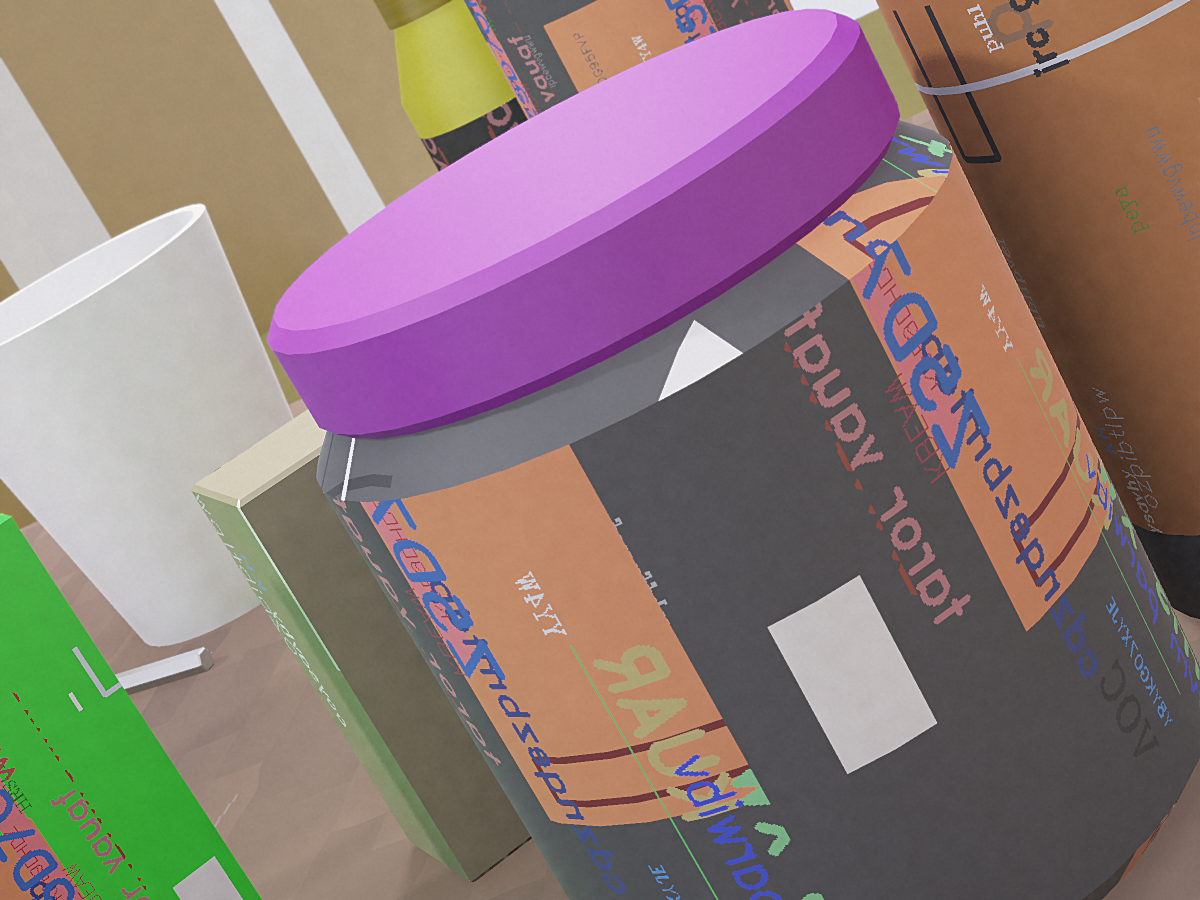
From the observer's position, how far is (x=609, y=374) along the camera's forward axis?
24.1cm

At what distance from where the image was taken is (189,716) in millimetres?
498

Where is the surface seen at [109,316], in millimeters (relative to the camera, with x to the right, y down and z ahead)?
(-112, -31, 514)

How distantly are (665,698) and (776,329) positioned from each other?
4.4 centimetres

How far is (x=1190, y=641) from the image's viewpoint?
0.314 meters

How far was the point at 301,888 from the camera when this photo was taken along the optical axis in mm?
388

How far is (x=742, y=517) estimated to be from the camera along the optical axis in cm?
24.2

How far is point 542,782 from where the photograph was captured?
269 millimetres

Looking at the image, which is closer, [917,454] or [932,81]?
[917,454]

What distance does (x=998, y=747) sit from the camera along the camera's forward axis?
255 millimetres

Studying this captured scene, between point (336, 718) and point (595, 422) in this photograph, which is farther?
point (336, 718)

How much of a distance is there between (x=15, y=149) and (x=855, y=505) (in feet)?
11.522

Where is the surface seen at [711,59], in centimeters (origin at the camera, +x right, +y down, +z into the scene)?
(1.4, -4.9, 28.3)

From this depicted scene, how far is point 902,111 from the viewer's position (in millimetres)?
3998

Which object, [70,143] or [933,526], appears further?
[70,143]

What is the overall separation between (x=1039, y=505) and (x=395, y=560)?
2.95 inches
